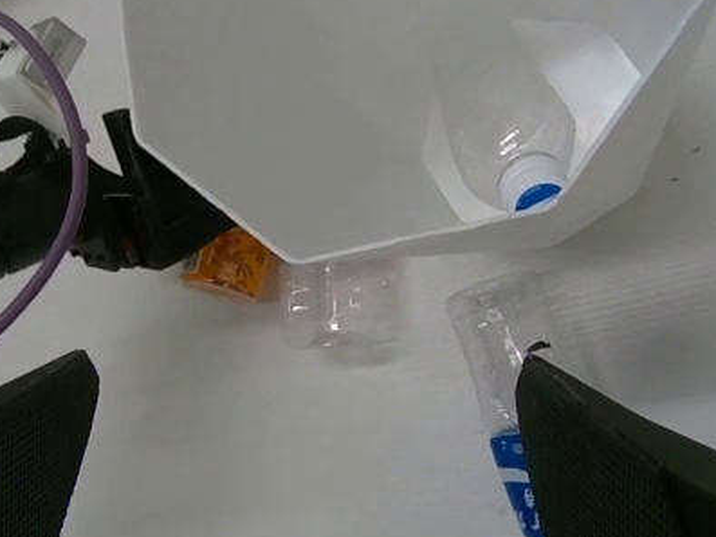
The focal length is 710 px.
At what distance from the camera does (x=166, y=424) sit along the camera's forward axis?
24.06 inches

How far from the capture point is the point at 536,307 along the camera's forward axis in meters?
0.488

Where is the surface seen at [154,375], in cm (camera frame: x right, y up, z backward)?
(-18.1, -9.5, -61.9)

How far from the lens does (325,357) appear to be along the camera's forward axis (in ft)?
1.811

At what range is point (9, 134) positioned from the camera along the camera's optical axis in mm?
433

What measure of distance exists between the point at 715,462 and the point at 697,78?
42.7 cm

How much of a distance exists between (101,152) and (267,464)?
330mm

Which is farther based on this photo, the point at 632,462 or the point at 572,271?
the point at 572,271

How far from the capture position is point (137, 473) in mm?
622

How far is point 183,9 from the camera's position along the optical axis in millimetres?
301

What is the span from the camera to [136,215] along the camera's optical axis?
0.441 m

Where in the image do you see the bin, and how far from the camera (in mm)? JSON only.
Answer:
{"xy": [298, 42], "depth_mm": 373}

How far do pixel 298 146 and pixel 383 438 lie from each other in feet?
0.863

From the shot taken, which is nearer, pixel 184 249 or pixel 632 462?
pixel 632 462

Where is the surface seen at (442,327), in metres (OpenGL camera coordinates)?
(0.061, -0.043, -0.514)

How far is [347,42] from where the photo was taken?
1.365 ft

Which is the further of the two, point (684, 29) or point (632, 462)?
point (684, 29)

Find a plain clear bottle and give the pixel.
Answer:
[514, 141]

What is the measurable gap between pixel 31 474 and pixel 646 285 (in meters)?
0.421
